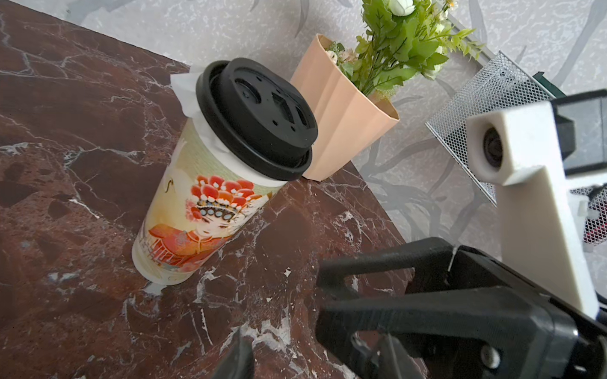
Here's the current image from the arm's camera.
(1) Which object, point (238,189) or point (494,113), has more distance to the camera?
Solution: Point (238,189).
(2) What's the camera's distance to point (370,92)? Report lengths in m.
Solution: 0.487 metres.
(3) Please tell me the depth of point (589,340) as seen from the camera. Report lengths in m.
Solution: 0.097 metres.
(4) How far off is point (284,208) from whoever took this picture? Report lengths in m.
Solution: 0.451 metres.
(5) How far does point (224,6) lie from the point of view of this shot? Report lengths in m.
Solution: 0.519 metres.
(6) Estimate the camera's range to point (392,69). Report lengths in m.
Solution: 0.453 metres.
